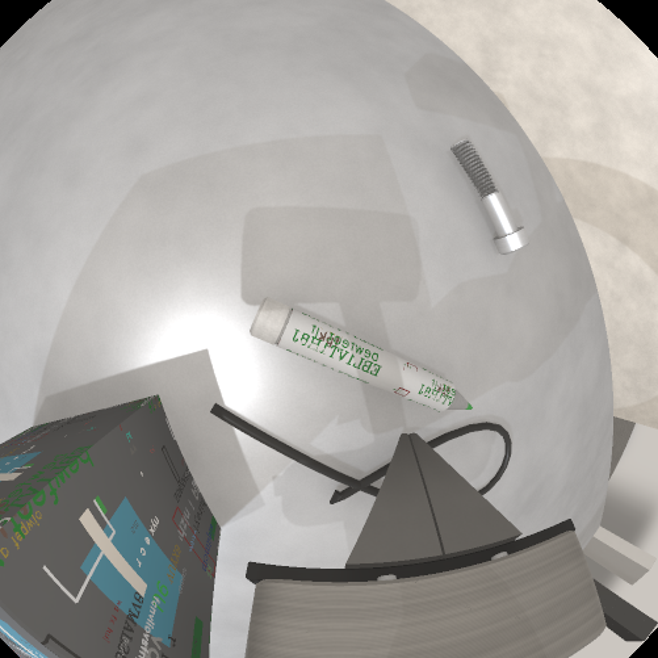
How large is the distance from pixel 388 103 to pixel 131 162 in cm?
12.4

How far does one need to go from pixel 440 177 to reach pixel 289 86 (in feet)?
0.281

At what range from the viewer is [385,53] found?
10.4 centimetres

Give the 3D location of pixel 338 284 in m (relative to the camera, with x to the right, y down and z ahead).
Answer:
(0.003, -0.017, 0.101)

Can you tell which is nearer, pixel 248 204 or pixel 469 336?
pixel 248 204

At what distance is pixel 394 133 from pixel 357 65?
2.13 inches

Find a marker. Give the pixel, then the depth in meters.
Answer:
(352, 356), 0.089 meters

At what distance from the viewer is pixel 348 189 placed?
3.98 inches

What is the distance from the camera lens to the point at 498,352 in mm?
122

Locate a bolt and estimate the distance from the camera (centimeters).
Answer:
(491,200), 10.5 centimeters

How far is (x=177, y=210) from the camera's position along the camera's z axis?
86 mm

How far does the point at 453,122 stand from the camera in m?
0.114

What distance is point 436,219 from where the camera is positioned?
0.111 m

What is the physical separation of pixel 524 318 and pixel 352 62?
0.173m

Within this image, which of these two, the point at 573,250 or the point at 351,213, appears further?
the point at 573,250

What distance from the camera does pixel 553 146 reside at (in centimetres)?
27.1

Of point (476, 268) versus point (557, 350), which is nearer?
point (476, 268)

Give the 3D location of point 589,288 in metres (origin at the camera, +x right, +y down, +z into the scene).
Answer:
(0.213, -0.037, 0.150)

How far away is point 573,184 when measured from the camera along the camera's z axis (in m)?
0.286
